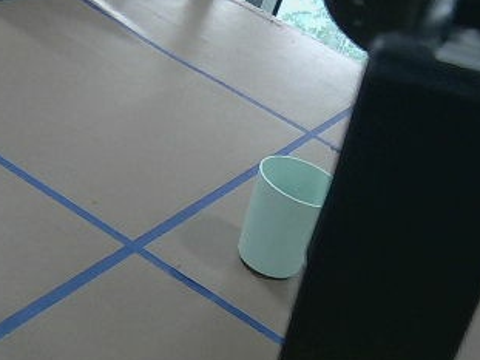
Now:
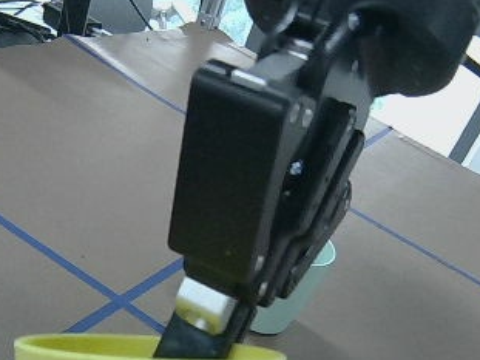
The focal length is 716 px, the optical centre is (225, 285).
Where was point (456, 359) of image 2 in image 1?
hidden
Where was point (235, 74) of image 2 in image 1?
moved
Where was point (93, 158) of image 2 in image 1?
[100, 109]
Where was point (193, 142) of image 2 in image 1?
moved
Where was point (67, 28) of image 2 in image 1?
out of view
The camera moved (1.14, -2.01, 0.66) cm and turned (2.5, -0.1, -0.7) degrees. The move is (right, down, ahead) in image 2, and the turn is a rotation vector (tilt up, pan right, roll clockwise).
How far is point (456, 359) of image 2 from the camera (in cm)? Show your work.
Match in image 1: hidden, so can't triangulate
Depth ≈ 69.3 cm
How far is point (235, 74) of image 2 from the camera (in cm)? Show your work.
Match in image 1: it moved, so can't triangulate
Depth ≈ 18.5 cm
